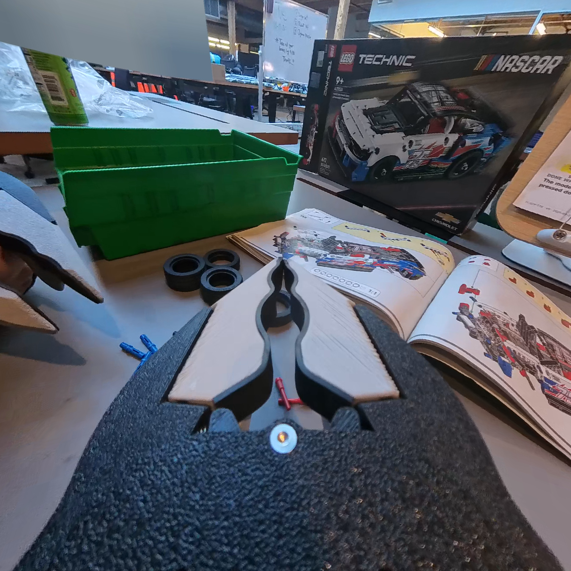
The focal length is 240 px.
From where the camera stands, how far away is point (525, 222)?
1.060 ft

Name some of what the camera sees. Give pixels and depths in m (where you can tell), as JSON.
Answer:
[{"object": "tyre", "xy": [282, 309]}, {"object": "green bin", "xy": [173, 185], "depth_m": 0.267}]

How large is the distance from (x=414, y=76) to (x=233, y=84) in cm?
279.7

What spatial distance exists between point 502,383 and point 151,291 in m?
0.318

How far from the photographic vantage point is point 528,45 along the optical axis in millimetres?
311

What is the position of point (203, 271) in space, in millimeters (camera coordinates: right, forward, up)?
(-88, 259, 15)

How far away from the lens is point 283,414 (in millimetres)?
173

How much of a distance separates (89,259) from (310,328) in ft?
1.026

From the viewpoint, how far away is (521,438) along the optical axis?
17.7 cm

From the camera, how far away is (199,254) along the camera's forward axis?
31.3 centimetres

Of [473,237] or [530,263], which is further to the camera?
[473,237]

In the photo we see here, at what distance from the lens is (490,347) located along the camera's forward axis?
198 millimetres

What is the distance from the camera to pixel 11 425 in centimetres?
15.0

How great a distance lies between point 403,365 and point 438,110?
20.26 inches

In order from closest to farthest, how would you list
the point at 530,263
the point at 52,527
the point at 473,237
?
1. the point at 52,527
2. the point at 530,263
3. the point at 473,237

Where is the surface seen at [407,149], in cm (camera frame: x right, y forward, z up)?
(23.6, 46.4, 26.3)

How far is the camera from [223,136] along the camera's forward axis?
459mm

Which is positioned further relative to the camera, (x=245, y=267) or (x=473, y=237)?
(x=473, y=237)
